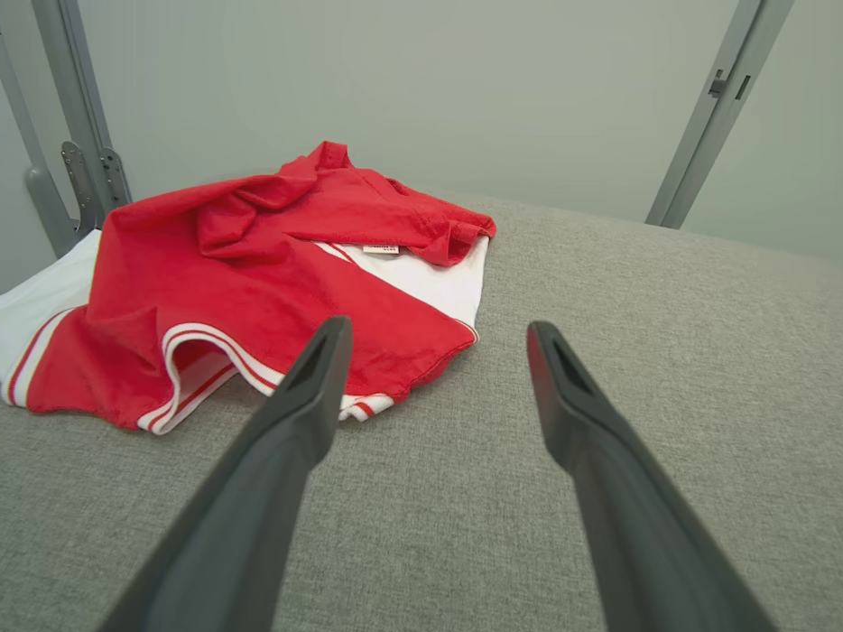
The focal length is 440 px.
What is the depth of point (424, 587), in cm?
15.1
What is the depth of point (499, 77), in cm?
55.6
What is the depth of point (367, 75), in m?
0.554
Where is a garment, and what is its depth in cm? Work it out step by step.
Position in the image: (236, 280)
Endpoints: (0, 390), (496, 233)
Apparent size = sqrt((496 - 0)**2 + (390 - 233)**2) = 520 px
Actual size ~ 28.9 cm
Distance = focal length * actual size / apparent size = 440 * 28.9 / 520 = 24.5 cm
